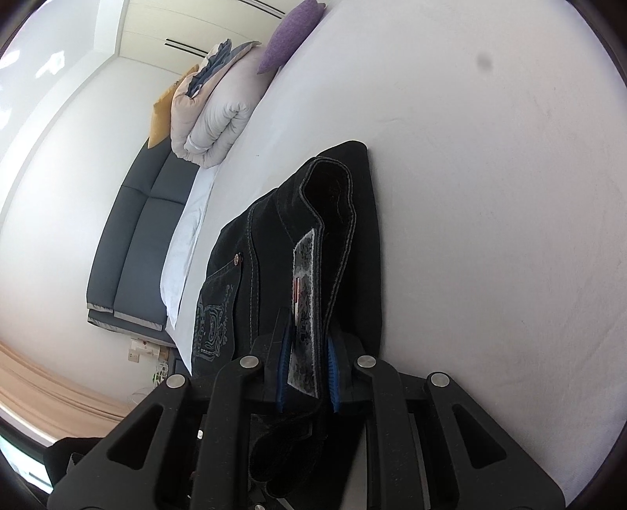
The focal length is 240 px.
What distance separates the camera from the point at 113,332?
4.090 feet

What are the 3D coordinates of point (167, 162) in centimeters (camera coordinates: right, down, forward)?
(-108.4, -71.6, 152.5)

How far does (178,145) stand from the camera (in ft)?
3.517

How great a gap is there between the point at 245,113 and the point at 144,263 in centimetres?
116.9

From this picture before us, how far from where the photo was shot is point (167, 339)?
1.302 m

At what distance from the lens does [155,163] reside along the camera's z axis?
1474 millimetres

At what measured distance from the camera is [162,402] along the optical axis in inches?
2.08

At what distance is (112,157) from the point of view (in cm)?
136.0

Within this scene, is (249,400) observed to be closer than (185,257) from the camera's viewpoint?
Yes

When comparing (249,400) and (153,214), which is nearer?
(249,400)

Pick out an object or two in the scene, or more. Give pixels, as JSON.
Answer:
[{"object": "sheet", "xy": [489, 195]}, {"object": "jeans", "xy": [243, 266]}]

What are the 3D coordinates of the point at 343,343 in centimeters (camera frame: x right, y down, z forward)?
(1.4, 3.4, 8.8)

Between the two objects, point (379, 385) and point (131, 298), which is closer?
point (379, 385)

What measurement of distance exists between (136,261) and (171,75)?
2.126 metres

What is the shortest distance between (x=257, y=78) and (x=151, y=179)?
116.1cm

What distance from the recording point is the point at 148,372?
134.8cm

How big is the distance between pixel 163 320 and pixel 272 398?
159.4 cm

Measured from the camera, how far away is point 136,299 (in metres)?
1.266
